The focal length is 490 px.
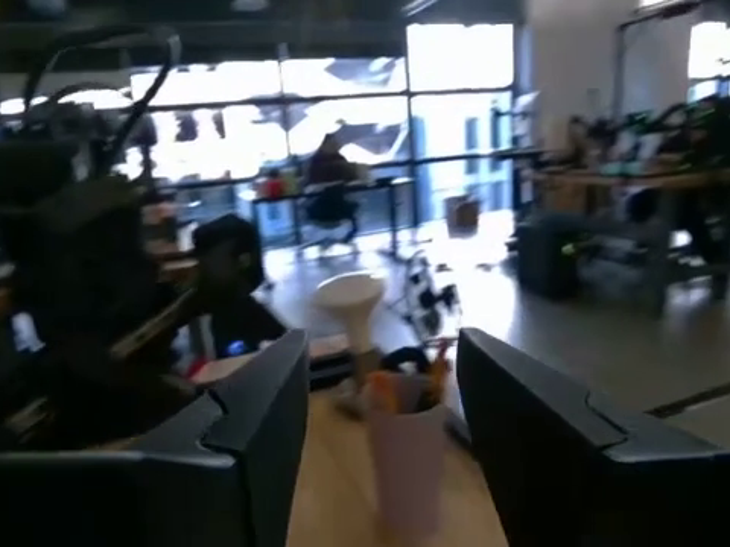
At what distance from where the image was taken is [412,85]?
15.385ft

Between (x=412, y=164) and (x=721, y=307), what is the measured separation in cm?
278.3

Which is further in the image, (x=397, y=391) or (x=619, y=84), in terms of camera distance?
(x=619, y=84)

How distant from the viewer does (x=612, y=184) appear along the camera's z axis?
3.243 meters

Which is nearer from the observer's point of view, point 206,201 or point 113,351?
point 113,351

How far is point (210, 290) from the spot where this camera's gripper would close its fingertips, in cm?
21.1

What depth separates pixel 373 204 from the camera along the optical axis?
4841 mm

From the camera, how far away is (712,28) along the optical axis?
4382 mm

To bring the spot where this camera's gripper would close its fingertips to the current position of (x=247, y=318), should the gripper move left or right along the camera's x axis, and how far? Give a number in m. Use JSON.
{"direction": "left", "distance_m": 0.077}

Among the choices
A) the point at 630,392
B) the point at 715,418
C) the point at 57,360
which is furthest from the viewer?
the point at 630,392

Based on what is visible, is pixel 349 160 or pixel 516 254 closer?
pixel 516 254

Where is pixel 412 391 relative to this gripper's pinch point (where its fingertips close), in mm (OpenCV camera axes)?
(36, 89, 341)

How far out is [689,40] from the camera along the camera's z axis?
4240 mm

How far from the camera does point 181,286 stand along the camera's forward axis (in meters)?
0.306

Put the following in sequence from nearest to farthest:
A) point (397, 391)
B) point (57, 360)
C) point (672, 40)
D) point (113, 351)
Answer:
1. point (57, 360)
2. point (113, 351)
3. point (397, 391)
4. point (672, 40)

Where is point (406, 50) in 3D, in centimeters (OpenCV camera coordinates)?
(38.8, -208.7, 460.7)

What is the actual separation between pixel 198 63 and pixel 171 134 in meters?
0.659

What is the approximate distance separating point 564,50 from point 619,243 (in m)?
1.776

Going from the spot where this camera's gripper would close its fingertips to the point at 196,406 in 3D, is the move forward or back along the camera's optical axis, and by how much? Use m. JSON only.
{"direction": "back", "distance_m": 0.041}

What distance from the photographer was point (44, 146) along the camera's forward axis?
0.288 meters

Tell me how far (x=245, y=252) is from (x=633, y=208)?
141.81 inches

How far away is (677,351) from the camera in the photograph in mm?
2623

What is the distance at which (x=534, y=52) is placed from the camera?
13.617 feet

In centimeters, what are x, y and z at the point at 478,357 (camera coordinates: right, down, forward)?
(2.1, 1.6, 9.3)

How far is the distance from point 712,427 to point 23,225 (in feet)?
7.886

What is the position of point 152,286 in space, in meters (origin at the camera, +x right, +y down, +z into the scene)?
(-0.128, 0.008, 0.293)

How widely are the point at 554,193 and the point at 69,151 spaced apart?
3.963 metres
